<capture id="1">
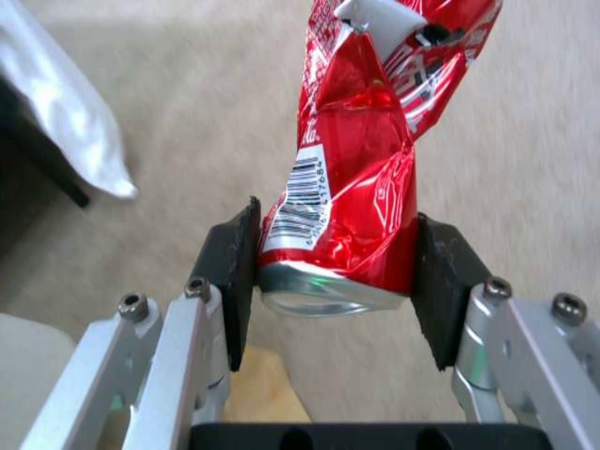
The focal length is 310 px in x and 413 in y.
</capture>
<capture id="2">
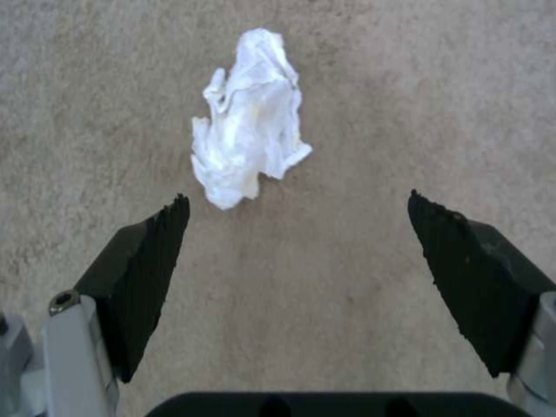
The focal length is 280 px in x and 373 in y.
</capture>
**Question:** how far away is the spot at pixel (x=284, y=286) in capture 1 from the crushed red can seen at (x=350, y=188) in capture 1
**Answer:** 1.3 inches

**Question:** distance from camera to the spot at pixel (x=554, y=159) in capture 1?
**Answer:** 16.1 inches

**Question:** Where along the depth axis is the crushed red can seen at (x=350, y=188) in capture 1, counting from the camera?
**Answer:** 4.1 inches

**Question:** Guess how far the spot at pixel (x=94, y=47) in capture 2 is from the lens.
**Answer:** 9.5 inches

